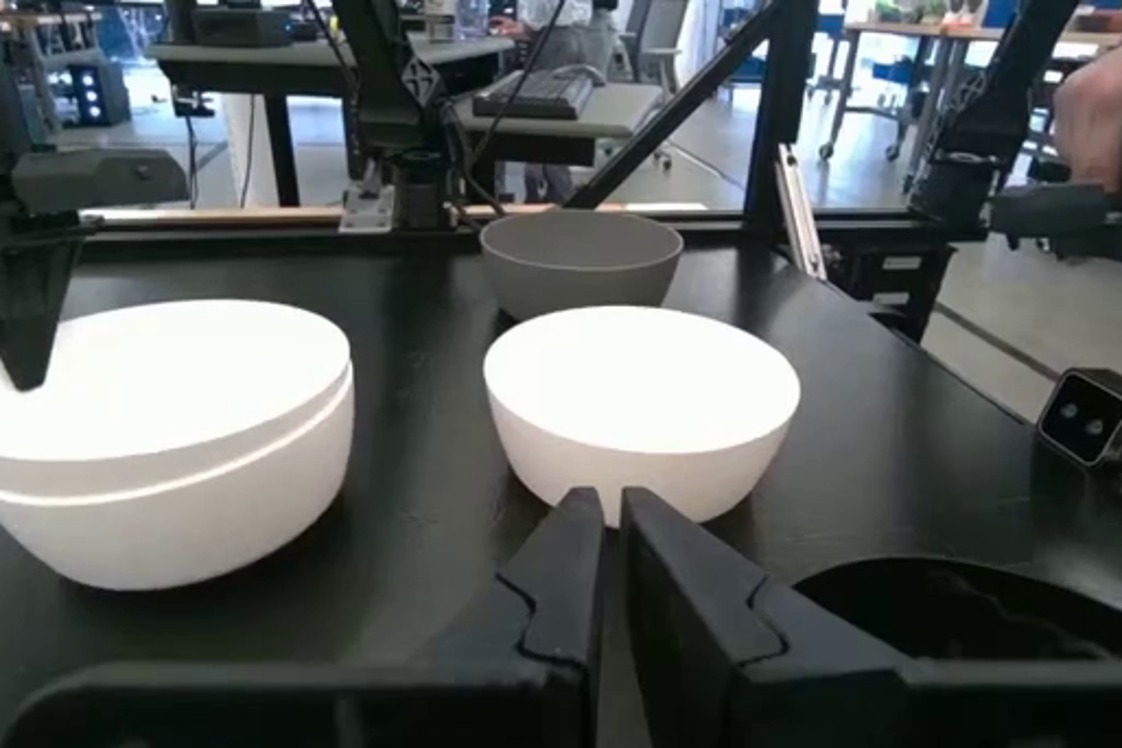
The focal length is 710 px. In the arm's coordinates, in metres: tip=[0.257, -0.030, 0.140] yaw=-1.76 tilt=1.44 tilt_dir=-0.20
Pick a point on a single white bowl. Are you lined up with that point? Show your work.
Single white bowl: at (641, 405)
Going straight down, the gripper lands: below the picture
Error right in the picture ≈ 0.049 m
Error up in the picture ≈ 0.286 m
Picture right, in the arm's axes = (cos(yaw), sin(yaw)) = (cos(-1.76), sin(-1.76)) = (-0.188, -0.982)
Picture up, in the arm's axes = (-sin(yaw), cos(yaw)) = (0.982, -0.188)
Move = error right × picture right + error up × picture up = 0.049 × (-0.188, -0.982) + 0.286 × (0.982, -0.188) = (0.272, -0.102) m
Goal = tip + move = (0.257, -0.030) + (0.272, -0.102) = (0.529, -0.132) m
Length of the move = √(0.272² + (-0.102)²) = 0.290 m
Lined up (within 0.02 m)? 0.290 ≥ 0.02, so no
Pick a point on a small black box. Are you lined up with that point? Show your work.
Small black box: at (1096, 416)
Going straight down, the gripper lands: below the picture
Error right in the picture ≈ 0.293 m
Error up in the picture ≈ 0.247 m
Picture right, in the arm's axes = (cos(yaw), sin(yaw)) = (cos(-1.76), sin(-1.76)) = (-0.188, -0.982)
Picture up, in the arm's axes = (-sin(yaw), cos(yaw)) = (0.982, -0.188)
Move = error right × picture right + error up × picture up = 0.293 × (-0.188, -0.982) + 0.247 × (0.982, -0.188) = (0.187, -0.334) m
Goal = tip + move = (0.257, -0.030) + (0.187, -0.334) = (0.444, -0.364) m
Length of the move = √(0.187² + (-0.334)²) = 0.383 m
Lined up (within 0.02 m)? 0.383 ≥ 0.02, so no
